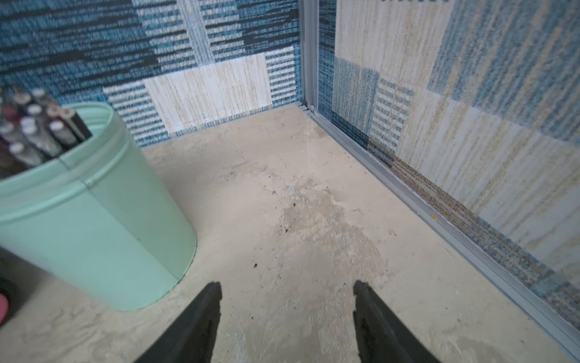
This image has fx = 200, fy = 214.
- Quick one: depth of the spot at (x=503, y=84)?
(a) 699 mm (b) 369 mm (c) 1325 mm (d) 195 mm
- d
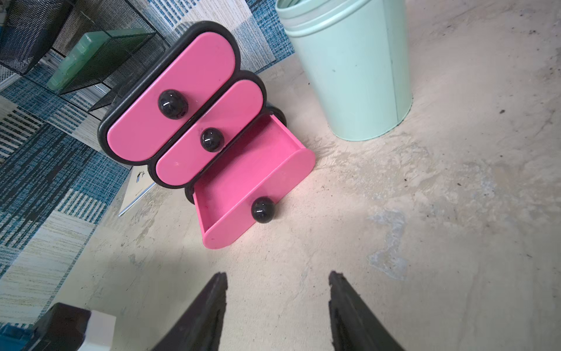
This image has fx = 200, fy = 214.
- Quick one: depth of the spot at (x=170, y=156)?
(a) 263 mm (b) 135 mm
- a
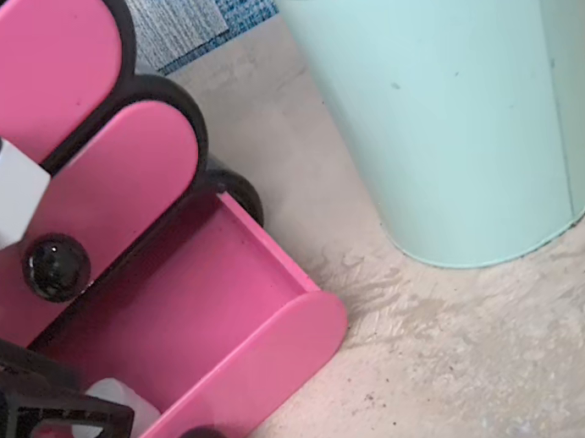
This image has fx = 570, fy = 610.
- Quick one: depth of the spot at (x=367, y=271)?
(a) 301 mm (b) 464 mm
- a
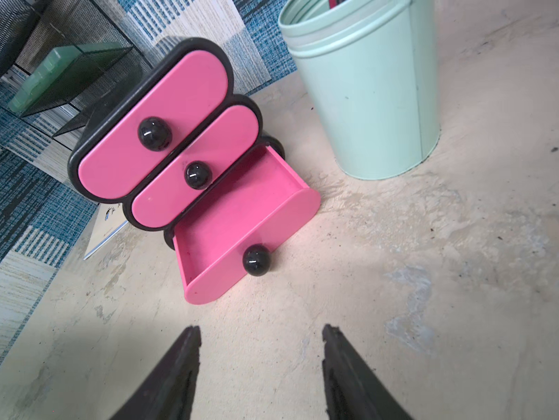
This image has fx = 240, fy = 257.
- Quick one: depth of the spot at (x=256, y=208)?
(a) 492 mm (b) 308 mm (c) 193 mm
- b
